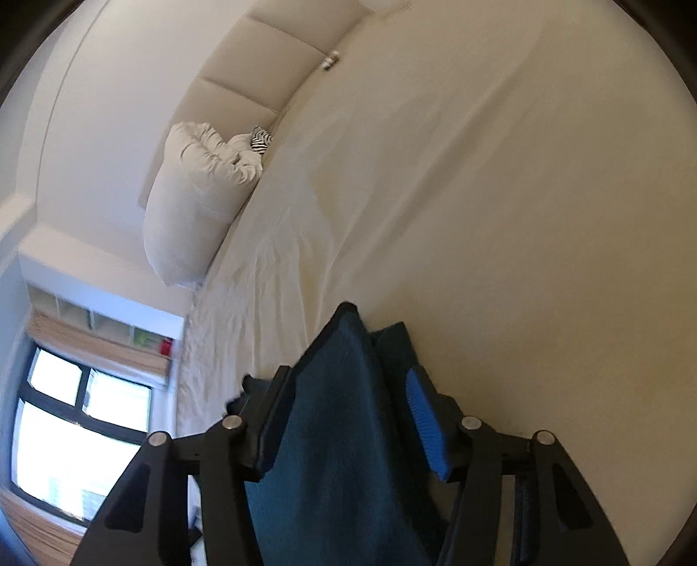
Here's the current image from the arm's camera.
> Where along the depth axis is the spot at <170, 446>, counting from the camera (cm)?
6.1 centimetres.
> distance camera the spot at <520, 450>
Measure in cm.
6.2 centimetres.
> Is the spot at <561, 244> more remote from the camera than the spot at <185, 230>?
No.
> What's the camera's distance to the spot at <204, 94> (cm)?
101.6 centimetres.
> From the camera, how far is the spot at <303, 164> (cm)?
48.2 centimetres.
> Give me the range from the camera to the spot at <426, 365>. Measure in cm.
15.1 centimetres.
